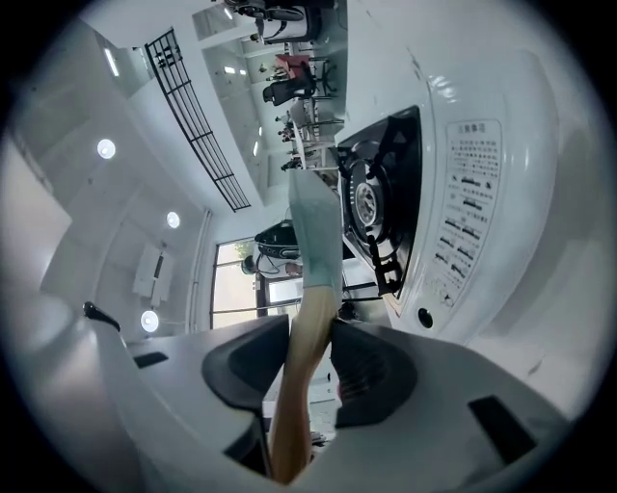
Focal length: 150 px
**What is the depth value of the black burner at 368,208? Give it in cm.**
22

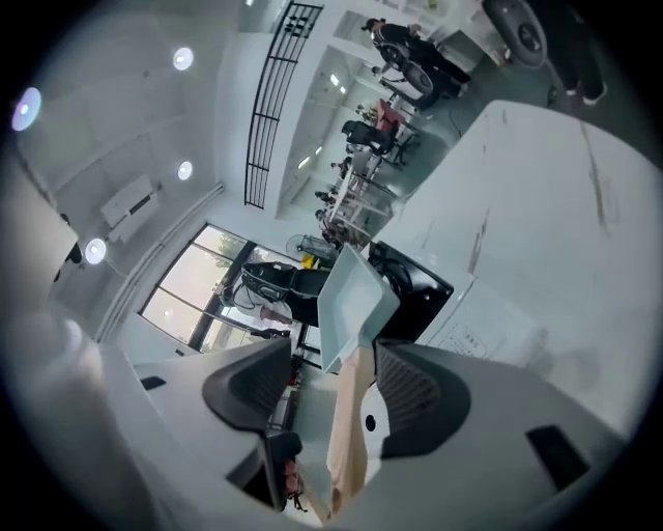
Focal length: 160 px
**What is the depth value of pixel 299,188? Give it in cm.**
686

